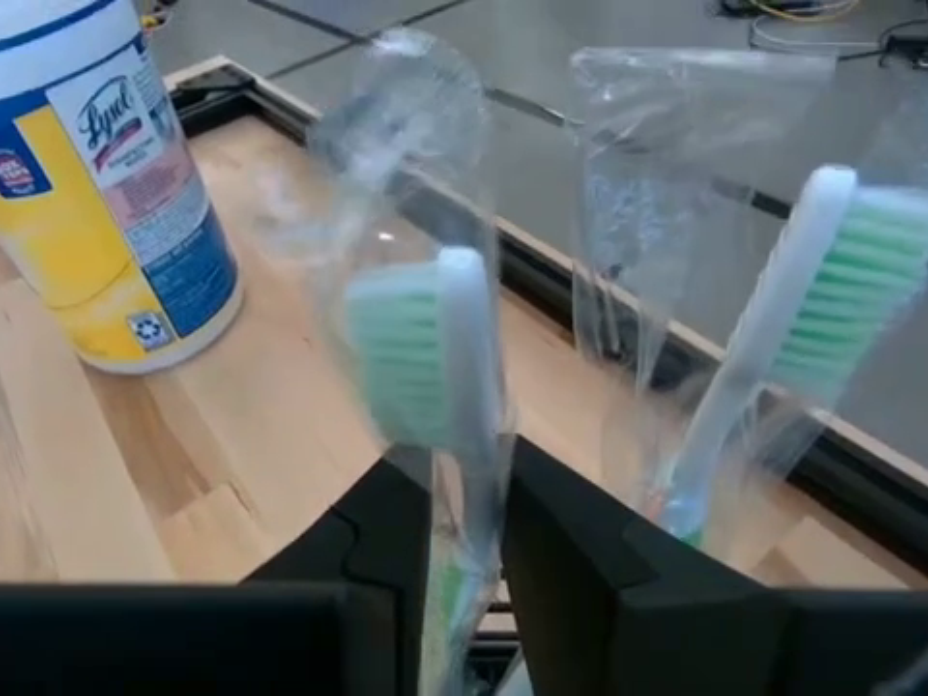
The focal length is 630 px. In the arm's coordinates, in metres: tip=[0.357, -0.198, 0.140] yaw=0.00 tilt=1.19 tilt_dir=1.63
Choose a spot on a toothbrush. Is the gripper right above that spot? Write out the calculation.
Toothbrush: pixel (847, 273)
Going straight down, the gripper lands: below the image
Offset right in the image ≈ 0.052 m
Offset up in the image ≈ -0.003 m
Image right, in the arm's axes = (cos(yaw), sin(yaw)) = (cos(0.00), sin(0.00)) = (1.000, 0.000)
Image up, in the arm's axes = (-sin(yaw), cos(yaw)) = (0.000, 1.000)
Move = offset right × image right + offset up × image up = 0.052 × (1.000, 0.000) + (-0.003) × (0.000, 1.000) = (0.052, -0.003) m
Target = tip + move = (0.357, -0.198) + (0.052, -0.003) = (0.409, -0.201) m
Length of the move = √(0.052² + (-0.003)²) = 0.052 m
Lined up (within 0.02 m)? 0.052 ≥ 0.02, so no
